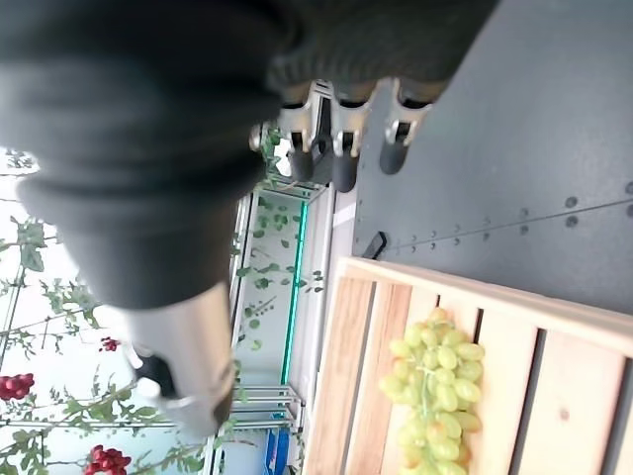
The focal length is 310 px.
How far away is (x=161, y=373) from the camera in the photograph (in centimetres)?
7.3

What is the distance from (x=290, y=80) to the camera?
0.240 ft

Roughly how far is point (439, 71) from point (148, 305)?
90mm

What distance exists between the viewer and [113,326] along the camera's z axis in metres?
0.067

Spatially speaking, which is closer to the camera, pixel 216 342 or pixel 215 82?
pixel 215 82

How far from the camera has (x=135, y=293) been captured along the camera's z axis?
0.204ft

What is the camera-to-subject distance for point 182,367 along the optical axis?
7.4 cm

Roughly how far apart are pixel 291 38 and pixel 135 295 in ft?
0.188

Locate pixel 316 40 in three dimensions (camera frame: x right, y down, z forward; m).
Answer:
(0.003, -0.042, 0.062)

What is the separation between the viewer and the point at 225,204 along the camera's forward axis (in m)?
0.061

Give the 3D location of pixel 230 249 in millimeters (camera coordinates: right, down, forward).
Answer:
(-17, -1, 73)

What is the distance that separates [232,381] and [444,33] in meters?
0.101

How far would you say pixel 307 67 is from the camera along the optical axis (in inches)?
2.74

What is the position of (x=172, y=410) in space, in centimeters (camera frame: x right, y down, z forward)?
(-3.3, 3.9, 7.9)

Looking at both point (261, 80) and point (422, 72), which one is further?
point (422, 72)

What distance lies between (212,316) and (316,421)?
415 millimetres

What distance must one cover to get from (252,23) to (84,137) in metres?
0.031

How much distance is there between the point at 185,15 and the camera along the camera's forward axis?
42 millimetres

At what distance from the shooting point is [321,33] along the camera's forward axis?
60 millimetres
